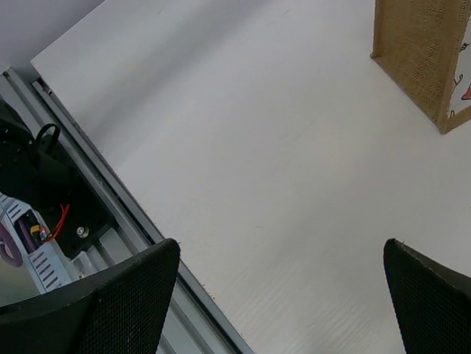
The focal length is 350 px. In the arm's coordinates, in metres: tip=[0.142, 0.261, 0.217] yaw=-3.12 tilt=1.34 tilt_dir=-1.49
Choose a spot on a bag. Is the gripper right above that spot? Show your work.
Bag: at (462, 47)
Spot straight below the gripper: (339, 313)
Offset right in the image ≈ 0.126 m
Offset up in the image ≈ 0.189 m
Image right, in the arm's axes = (cos(yaw), sin(yaw)) = (cos(-3.12), sin(-3.12)) = (-1.000, -0.022)
Image up, in the arm's axes = (-sin(yaw), cos(yaw)) = (0.022, -1.000)
Move = offset right × image right + offset up × image up = 0.126 × (-1.000, -0.022) + 0.189 × (0.022, -1.000) = (-0.122, -0.192) m
New position = tip + move = (0.142, 0.261) + (-0.122, -0.192) = (0.020, 0.069) m
Distance to move = √((-0.122)² + (-0.192)²) = 0.227 m
Lined up (within 0.02 m)? 0.227 ≥ 0.02, so no
